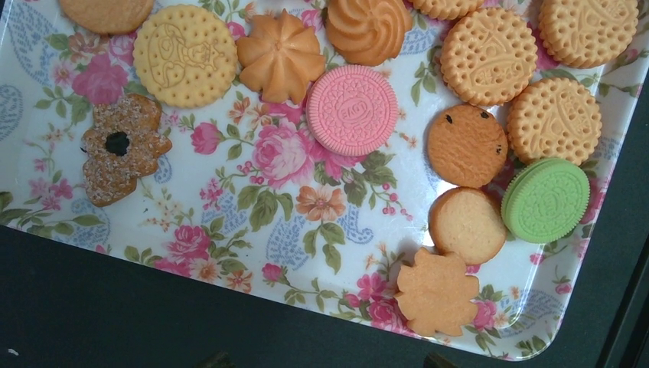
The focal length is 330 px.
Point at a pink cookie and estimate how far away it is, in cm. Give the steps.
Location: (352, 106)
Opposite edges: (307, 110), (398, 110)
Span in pixels = 398 - 307 = 91 px
Physical span ≈ 4.5 cm
Distance = focal length · physical span / span in pixels = 330 · 4.5 / 91 = 16.3 cm
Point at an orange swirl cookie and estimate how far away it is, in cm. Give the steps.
Location: (368, 23)
Opposite edges: (327, 32), (406, 32)
Span in pixels = 406 - 327 = 79 px
Physical span ≈ 3.8 cm
Distance = focal length · physical span / span in pixels = 330 · 3.8 / 79 = 15.9 cm
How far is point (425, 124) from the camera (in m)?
0.174
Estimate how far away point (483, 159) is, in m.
0.170
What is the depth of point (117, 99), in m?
0.163
